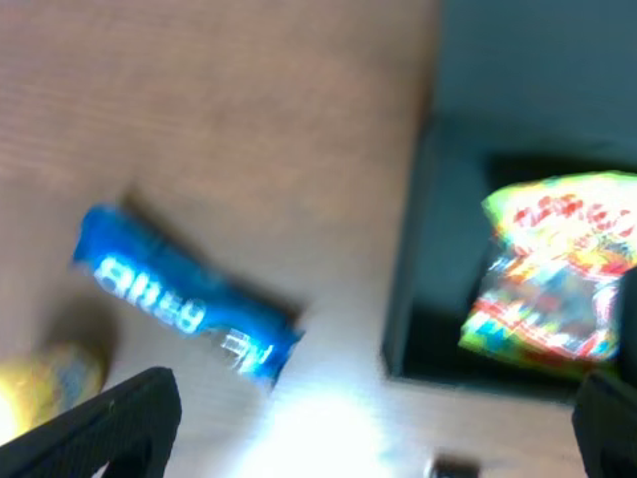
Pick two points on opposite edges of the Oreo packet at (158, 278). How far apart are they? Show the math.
Actual span ≈ 17.5 cm
Opposite edges: (81, 230), (287, 359)
Span in pixels = √((287 - 81)² + (359 - 230)²) = 243 px
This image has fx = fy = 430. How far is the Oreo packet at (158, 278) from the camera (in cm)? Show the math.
Depth = focal length · actual span / span in pixels = 430 · 17.5 / 243 = 31.0 cm
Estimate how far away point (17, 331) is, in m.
0.340
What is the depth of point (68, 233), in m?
0.344
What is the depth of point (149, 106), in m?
0.351
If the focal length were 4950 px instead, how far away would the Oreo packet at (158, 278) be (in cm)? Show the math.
Depth = focal length · actual span / span in pixels = 4950 · 17.5 / 243 = 356.5 cm
